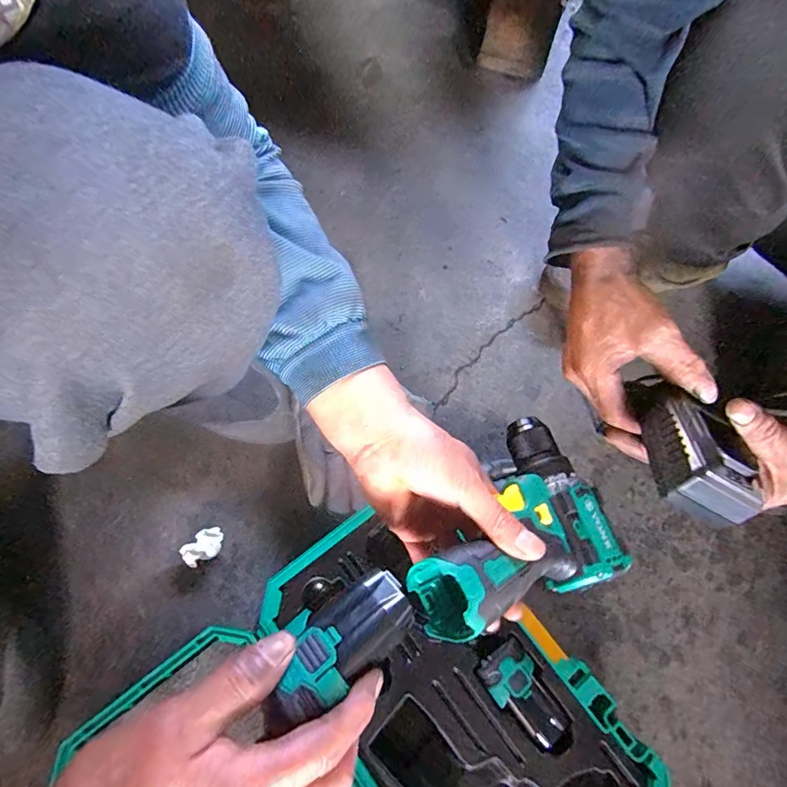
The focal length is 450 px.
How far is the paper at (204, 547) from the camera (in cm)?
51.6
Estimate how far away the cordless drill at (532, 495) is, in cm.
35.0
